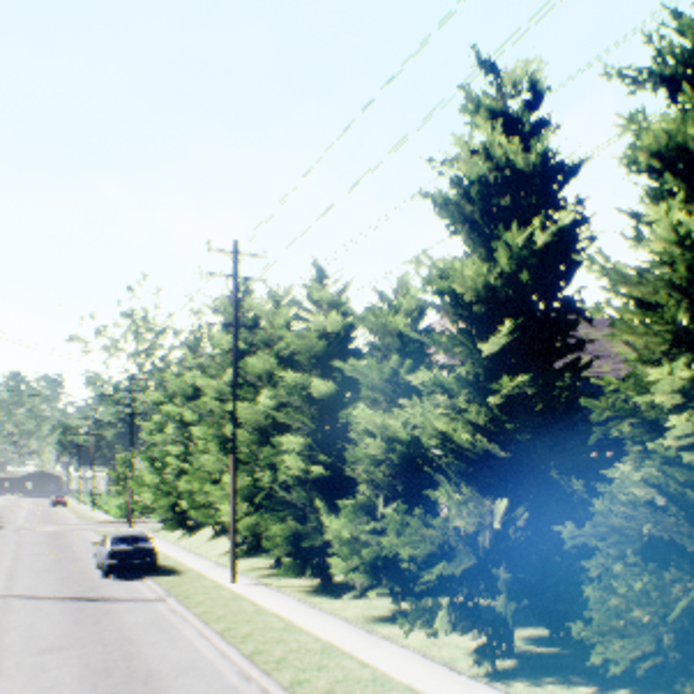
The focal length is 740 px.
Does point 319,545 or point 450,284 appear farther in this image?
point 319,545

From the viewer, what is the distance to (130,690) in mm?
12893

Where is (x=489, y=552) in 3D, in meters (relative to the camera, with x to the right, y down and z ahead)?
(2.73, 3.87, 13.27)

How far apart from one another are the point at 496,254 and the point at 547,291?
5.26 ft

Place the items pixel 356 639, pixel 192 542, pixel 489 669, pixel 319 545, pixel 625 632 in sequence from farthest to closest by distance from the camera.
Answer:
1. pixel 192 542
2. pixel 319 545
3. pixel 356 639
4. pixel 489 669
5. pixel 625 632

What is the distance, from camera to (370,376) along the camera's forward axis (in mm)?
19435

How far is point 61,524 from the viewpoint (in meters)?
64.9

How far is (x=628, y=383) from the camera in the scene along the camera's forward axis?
10.1 metres

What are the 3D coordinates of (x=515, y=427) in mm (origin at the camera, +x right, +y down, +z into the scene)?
(3248, 1541, 13591)

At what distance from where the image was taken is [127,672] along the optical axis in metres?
14.2

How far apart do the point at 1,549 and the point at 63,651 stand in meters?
28.5

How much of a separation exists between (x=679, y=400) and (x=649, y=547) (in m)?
2.32

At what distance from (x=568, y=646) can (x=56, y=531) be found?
49034 millimetres

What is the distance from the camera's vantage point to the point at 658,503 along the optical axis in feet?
34.0

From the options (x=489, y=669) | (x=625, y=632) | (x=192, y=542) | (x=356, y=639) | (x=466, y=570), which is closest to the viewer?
(x=625, y=632)

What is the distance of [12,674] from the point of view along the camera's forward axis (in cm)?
1439

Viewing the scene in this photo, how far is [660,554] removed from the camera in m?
9.96

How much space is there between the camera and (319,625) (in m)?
17.5

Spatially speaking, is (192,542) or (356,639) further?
(192,542)

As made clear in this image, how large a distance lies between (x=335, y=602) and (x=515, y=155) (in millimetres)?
13535

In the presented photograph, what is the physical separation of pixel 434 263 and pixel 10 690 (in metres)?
11.1

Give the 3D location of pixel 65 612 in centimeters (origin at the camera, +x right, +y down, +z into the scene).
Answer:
(-765, 748, 2119)

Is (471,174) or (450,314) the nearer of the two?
(471,174)
